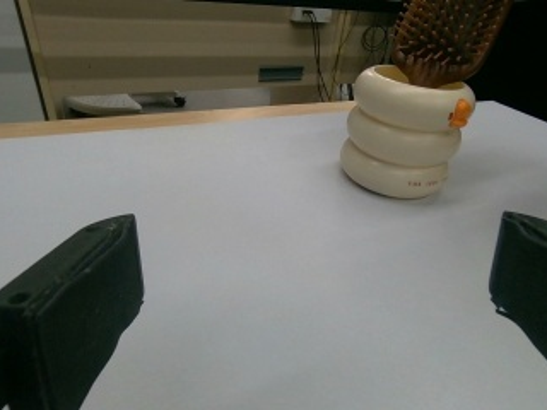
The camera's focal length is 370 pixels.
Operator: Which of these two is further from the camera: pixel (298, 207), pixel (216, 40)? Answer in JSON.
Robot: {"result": "pixel (216, 40)"}
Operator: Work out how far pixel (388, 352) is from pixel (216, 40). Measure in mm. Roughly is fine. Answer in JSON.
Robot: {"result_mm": 1429}
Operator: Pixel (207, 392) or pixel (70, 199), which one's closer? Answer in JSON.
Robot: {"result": "pixel (207, 392)"}
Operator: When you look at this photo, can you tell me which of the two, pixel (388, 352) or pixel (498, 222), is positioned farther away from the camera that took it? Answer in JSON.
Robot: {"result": "pixel (498, 222)"}
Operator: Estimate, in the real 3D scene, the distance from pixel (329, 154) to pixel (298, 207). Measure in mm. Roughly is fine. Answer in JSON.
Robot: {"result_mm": 116}
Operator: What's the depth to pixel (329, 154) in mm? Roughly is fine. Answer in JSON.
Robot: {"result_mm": 402}
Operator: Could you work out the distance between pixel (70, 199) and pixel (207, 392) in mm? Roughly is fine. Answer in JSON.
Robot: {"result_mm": 193}
